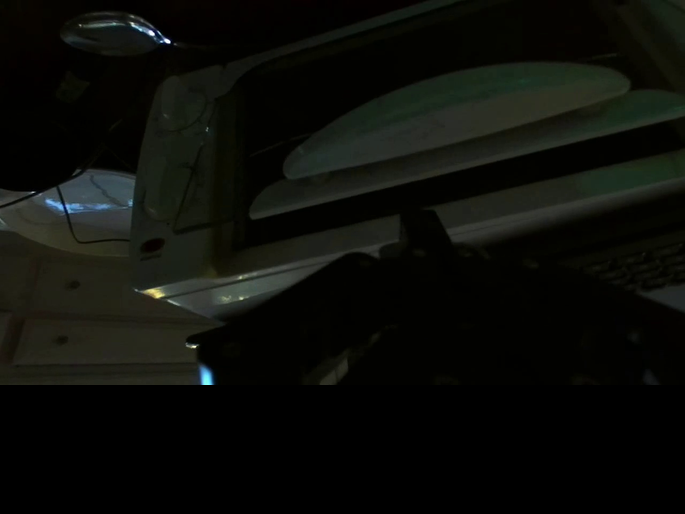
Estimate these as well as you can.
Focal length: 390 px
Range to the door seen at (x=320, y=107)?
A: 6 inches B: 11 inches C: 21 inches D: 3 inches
B
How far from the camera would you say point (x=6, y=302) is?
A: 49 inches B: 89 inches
A
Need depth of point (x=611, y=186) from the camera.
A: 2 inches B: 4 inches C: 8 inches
C
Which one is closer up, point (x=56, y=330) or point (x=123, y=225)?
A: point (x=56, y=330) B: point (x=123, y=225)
B
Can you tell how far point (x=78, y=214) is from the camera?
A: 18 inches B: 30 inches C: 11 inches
A
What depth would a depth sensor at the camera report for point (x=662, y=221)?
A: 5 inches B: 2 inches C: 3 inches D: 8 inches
D
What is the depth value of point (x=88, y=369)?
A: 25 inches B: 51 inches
B
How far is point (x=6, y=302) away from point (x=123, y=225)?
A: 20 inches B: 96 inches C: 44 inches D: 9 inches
C
